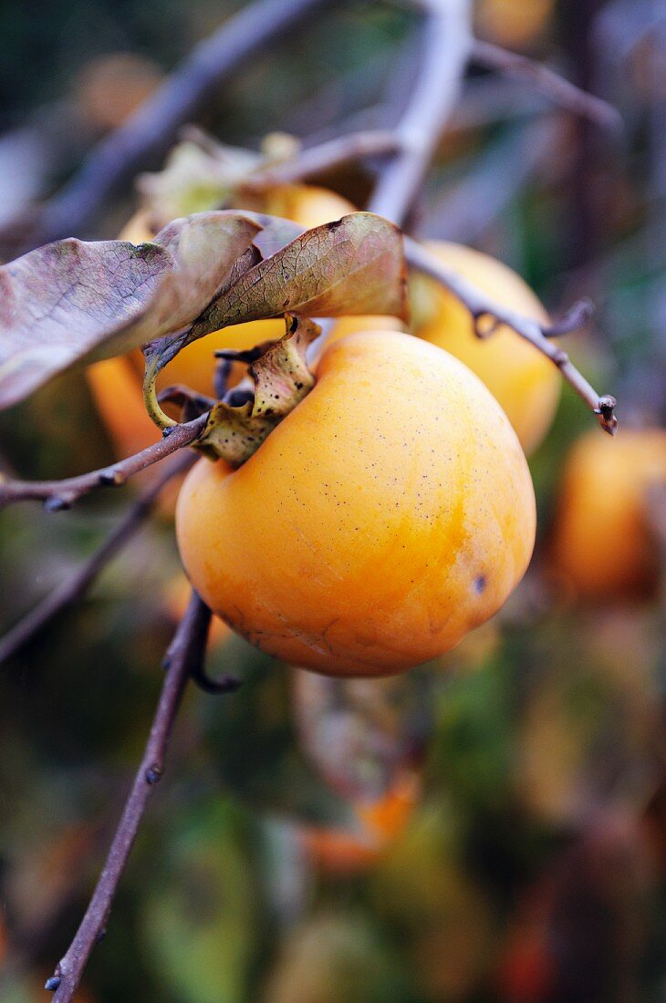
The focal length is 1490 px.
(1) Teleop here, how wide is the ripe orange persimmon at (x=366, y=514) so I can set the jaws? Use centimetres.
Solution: 6.4
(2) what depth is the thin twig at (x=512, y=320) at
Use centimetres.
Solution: 30.2
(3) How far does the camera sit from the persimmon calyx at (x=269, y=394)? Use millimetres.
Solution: 276
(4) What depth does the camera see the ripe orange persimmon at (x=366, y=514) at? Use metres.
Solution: 0.269
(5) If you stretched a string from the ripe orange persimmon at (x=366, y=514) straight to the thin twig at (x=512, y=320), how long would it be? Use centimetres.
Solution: 6.0
